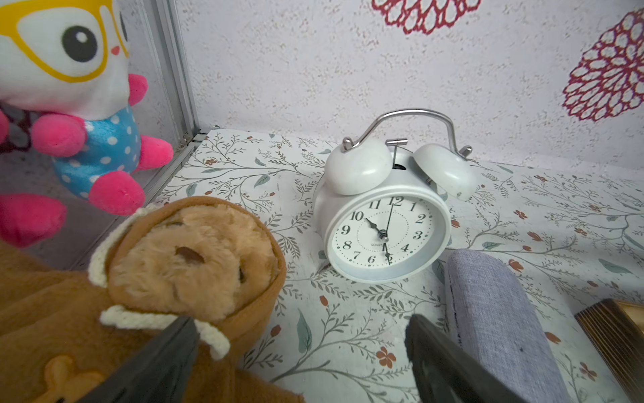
Depth comparison between the spot at 324,27 and the spot at 365,239: which is farther?
The spot at 324,27.
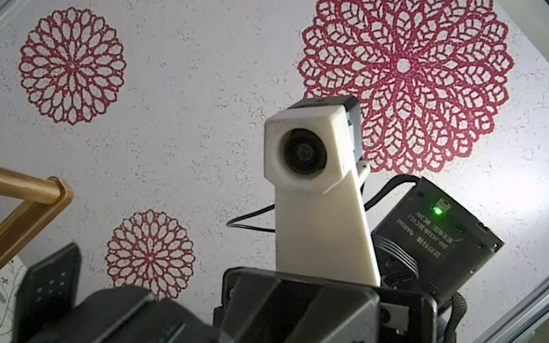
Depth comparison between the spot at 207,332 and the spot at 119,19: which is farther?
The spot at 119,19.
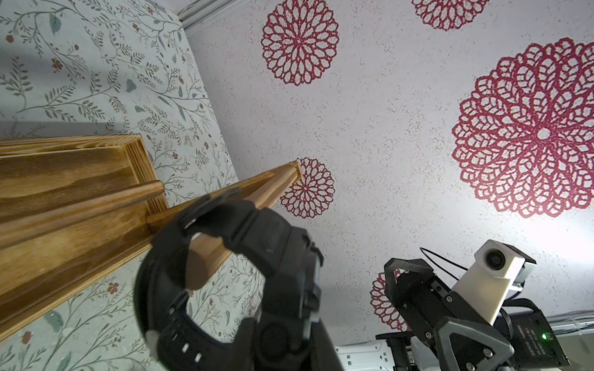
Depth comparison between the spot at 469,169 and the spot at 13,174: which is farther?
The spot at 469,169.
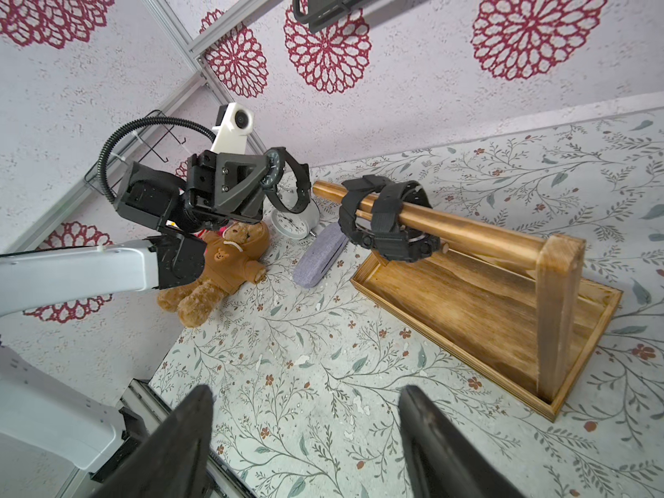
Depth comparison between the spot at 327,48 and the spot at 631,222: which is farther?
The spot at 327,48.
